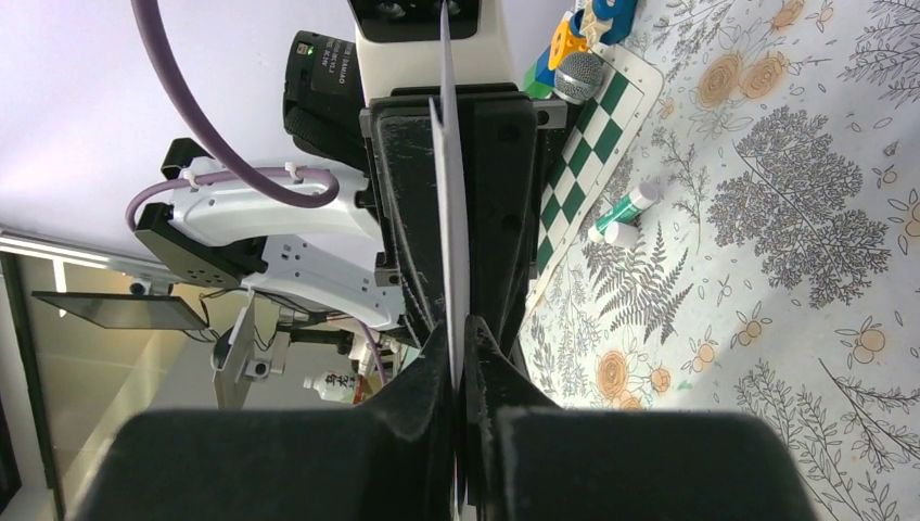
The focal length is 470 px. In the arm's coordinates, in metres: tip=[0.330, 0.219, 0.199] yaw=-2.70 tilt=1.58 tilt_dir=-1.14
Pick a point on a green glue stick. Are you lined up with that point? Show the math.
Green glue stick: pixel (640, 200)
Going straight down, the gripper lands at: (881, 411)
Gap right in the picture ≈ -0.067 m
Gap up in the picture ≈ 0.200 m
Picture right, in the arm's axes = (cos(yaw), sin(yaw)) = (cos(-2.70), sin(-2.70)) = (-0.904, -0.427)
Picture up, in the arm's axes = (-sin(yaw), cos(yaw)) = (0.427, -0.904)
Move = gap right × picture right + gap up × picture up = -0.067 × (-0.904, -0.427) + 0.200 × (0.427, -0.904) = (0.146, -0.152) m
Goal = tip + move = (0.330, 0.219) + (0.146, -0.152) = (0.476, 0.067) m
Length of the move = √(0.146² + (-0.152)²) = 0.211 m
Lined up (within 0.02 m)? 0.211 ≥ 0.02, so no
